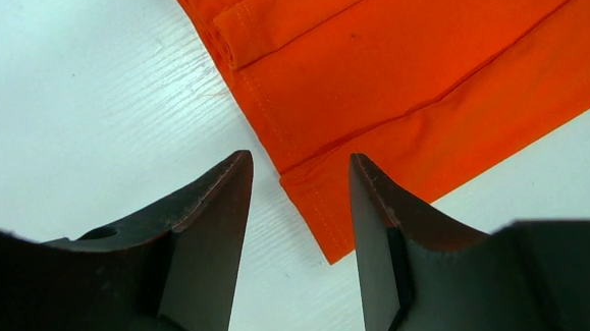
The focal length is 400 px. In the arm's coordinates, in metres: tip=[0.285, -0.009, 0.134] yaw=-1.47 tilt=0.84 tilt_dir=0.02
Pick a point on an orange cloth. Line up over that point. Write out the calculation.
Orange cloth: at (419, 17)
Where the gripper would land: (290, 131)
Error right in the image ~ 0.086 m
Error up in the image ~ 0.077 m
Image right, in the arm's axes = (cos(yaw), sin(yaw)) = (cos(-1.47), sin(-1.47)) = (0.101, -0.995)
Image up, in the arm's axes = (-sin(yaw), cos(yaw)) = (0.995, 0.101)
Move = error right * image right + error up * image up = 0.086 * (0.101, -0.995) + 0.077 * (0.995, 0.101) = (0.085, -0.078) m
Target = tip + move = (0.285, -0.009) + (0.085, -0.078) = (0.370, -0.087) m
Length of the move = sqrt(0.085**2 + (-0.078)**2) = 0.115 m
Lined up already (within 0.02 m)? 0.115 >= 0.02, so no
